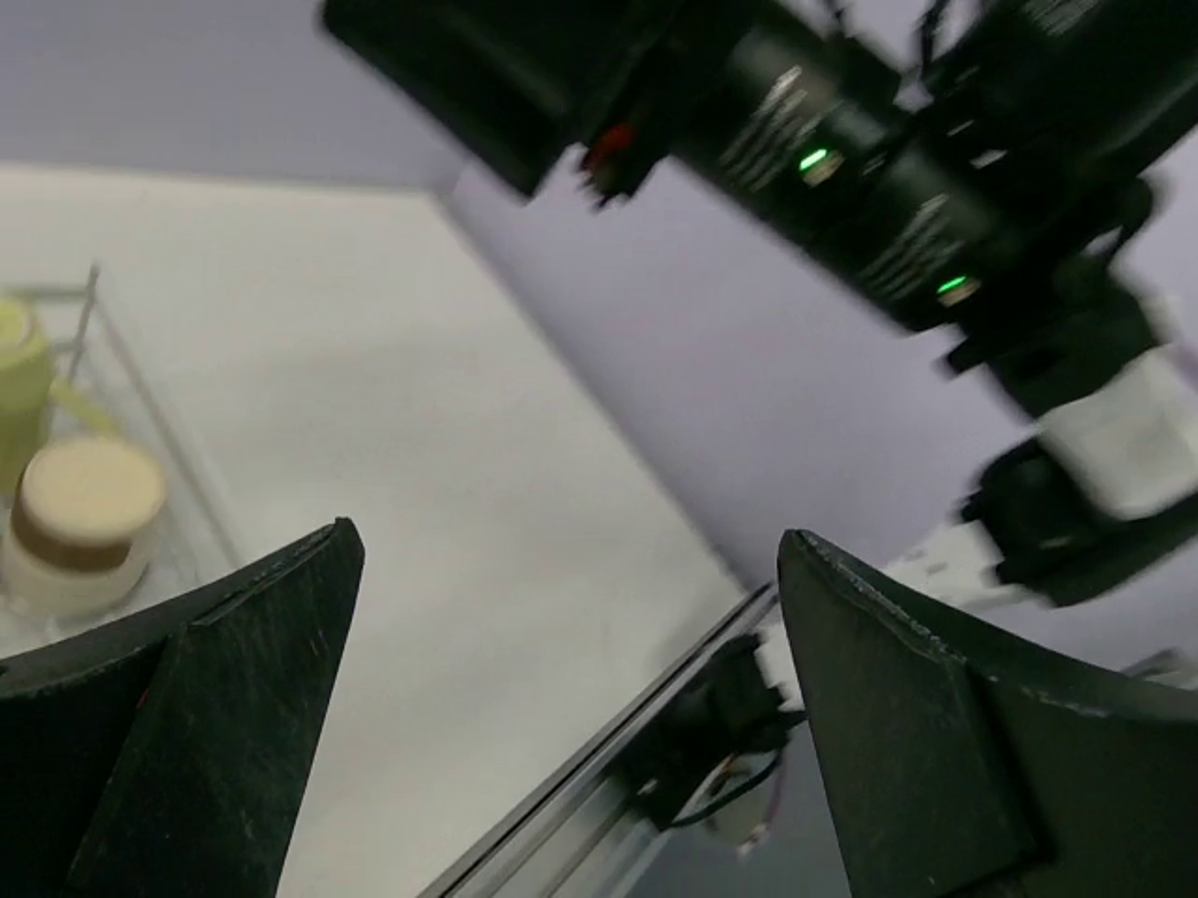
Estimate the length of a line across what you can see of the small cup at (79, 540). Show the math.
Actual size ≈ 10.3 cm
Edges: (59, 614), (107, 437)
Size in pixels = √((107 − 59)² + (614 − 437)²) = 183 px
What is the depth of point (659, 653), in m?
0.747
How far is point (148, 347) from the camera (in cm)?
61.5
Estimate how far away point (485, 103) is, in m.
0.195
